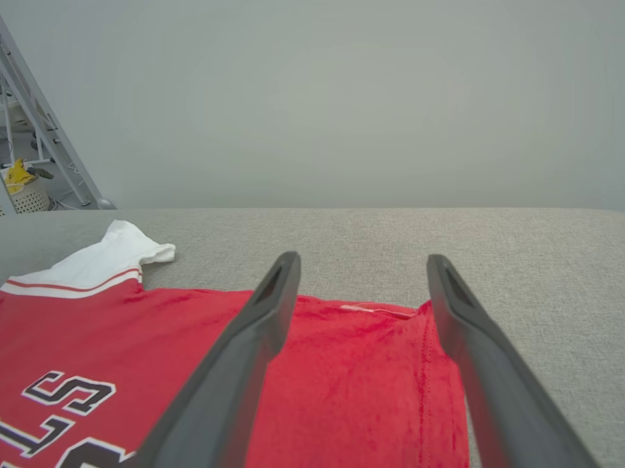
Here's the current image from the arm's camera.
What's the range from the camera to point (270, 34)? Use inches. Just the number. 19.9
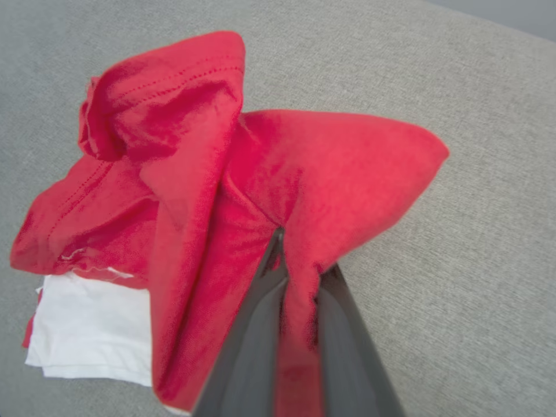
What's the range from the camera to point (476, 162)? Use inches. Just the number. 7.4
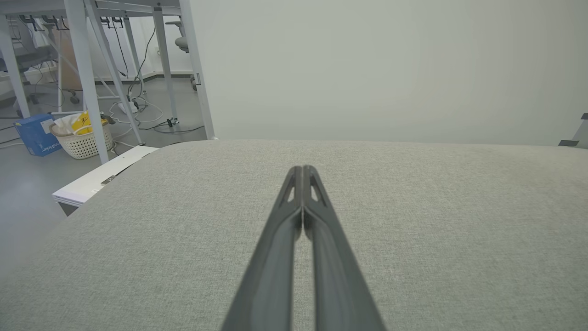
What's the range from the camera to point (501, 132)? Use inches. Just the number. 26.6
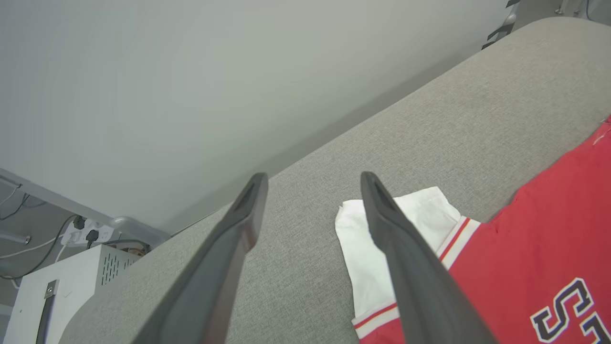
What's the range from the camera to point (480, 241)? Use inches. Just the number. 9.2
